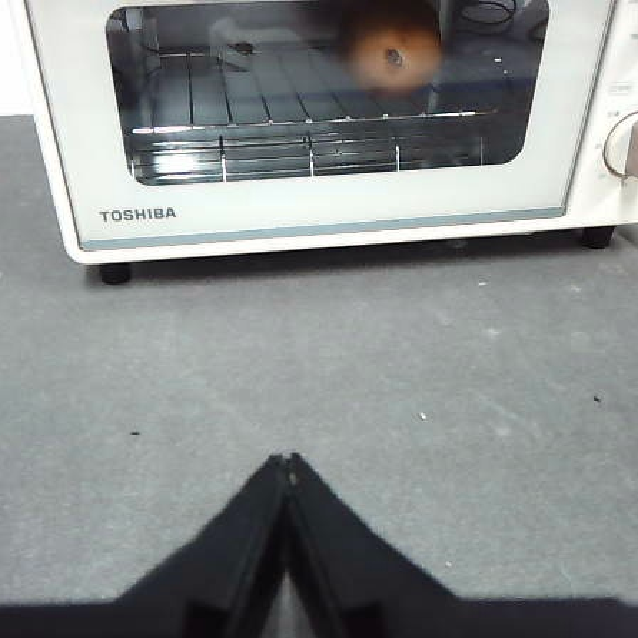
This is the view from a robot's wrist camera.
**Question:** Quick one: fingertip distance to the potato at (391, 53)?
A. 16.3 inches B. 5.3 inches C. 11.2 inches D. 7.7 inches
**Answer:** C.

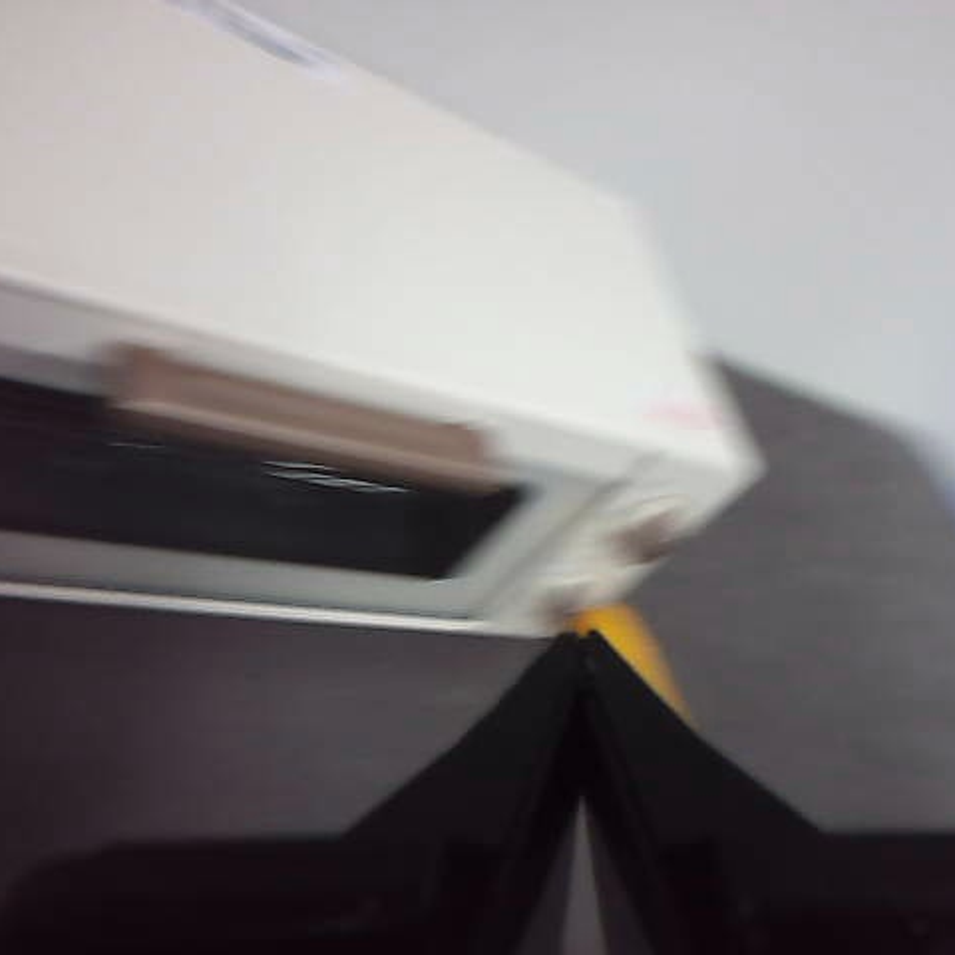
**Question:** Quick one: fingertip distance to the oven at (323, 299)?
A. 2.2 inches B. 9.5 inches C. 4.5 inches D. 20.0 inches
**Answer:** B.

